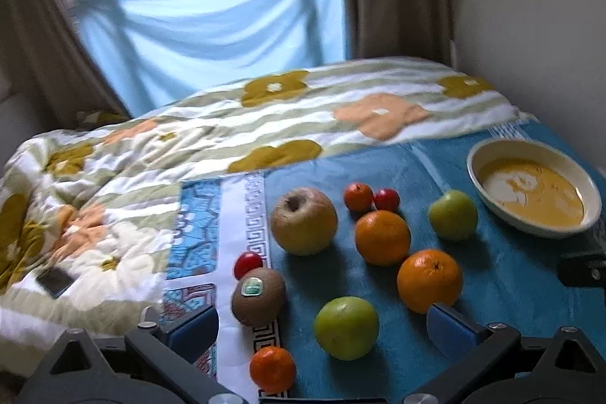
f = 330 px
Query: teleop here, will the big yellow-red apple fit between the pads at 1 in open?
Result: No
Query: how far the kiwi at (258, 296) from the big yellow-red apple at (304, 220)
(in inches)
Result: 3 in
